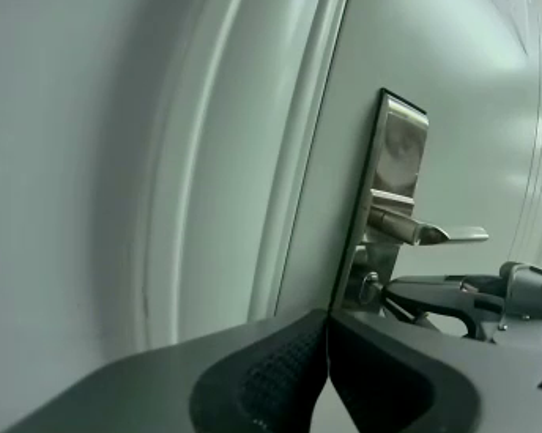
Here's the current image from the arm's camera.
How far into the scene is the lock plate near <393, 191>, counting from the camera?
Approx. 21.6 cm
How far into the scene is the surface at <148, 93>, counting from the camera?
Approx. 14.0 cm
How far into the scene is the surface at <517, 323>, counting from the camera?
Approx. 10.7 cm
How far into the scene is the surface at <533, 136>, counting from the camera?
Approx. 32.0 cm
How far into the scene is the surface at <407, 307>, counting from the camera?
Approx. 18.8 cm
